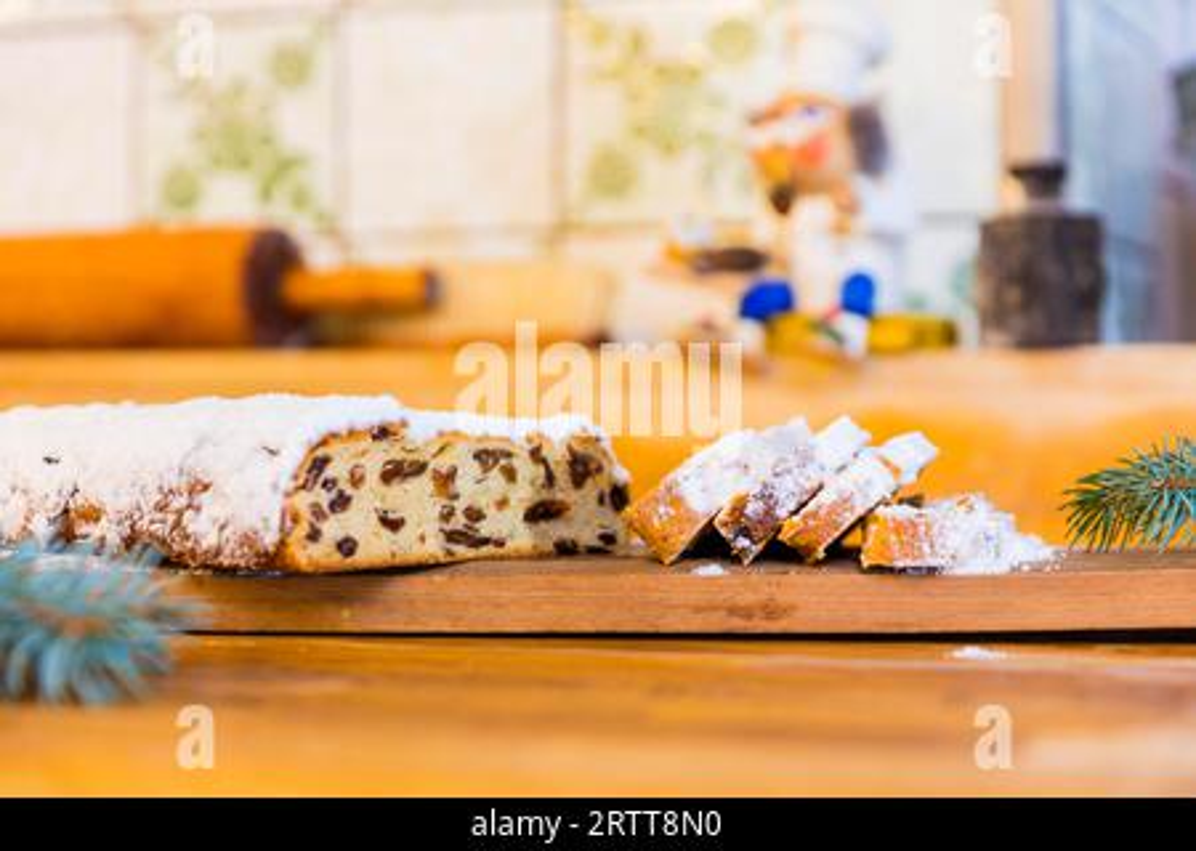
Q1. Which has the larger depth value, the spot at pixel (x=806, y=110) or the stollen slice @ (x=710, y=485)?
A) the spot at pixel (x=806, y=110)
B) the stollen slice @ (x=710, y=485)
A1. A) the spot at pixel (x=806, y=110)

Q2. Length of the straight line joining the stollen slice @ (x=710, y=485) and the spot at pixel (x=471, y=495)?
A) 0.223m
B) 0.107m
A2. B) 0.107m

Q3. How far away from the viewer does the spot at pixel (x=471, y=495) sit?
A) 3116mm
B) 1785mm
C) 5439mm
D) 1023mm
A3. D) 1023mm

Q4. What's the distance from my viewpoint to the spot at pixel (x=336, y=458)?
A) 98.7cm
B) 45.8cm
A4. A) 98.7cm

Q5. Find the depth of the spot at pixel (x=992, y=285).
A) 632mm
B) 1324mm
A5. B) 1324mm

